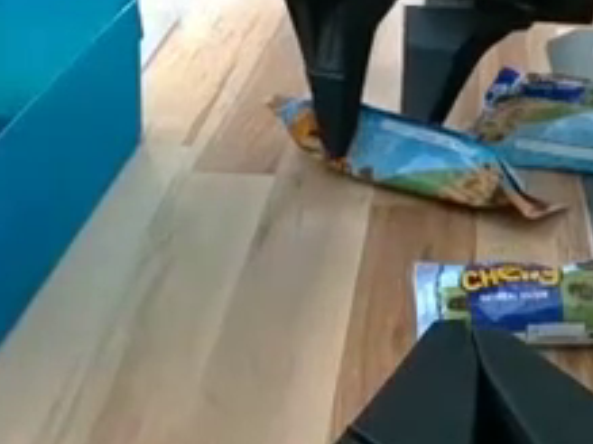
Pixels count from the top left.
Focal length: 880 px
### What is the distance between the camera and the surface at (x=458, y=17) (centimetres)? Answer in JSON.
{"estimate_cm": 37.8}

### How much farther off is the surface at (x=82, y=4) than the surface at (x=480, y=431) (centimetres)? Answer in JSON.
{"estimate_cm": 33.2}

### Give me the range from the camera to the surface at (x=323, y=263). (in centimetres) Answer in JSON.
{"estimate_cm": 34.5}

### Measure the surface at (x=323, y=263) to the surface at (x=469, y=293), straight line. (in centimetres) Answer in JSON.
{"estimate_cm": 6.9}

